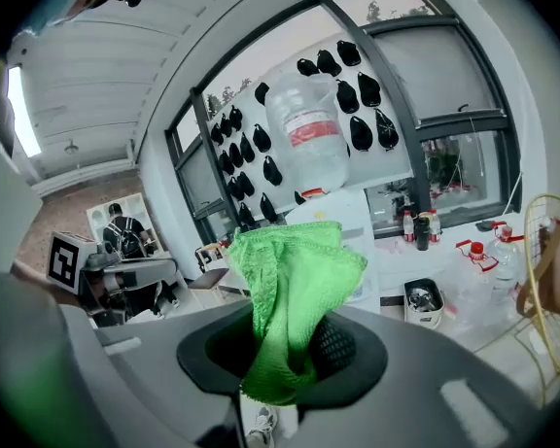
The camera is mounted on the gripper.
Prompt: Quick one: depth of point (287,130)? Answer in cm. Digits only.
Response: 47.1

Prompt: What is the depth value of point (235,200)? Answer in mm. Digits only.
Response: 1579

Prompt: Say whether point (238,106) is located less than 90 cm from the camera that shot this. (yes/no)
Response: no

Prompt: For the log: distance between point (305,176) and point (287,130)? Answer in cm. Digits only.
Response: 17.8

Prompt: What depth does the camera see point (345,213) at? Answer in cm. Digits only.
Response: 44.4

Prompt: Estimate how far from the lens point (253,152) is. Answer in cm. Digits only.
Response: 128.4

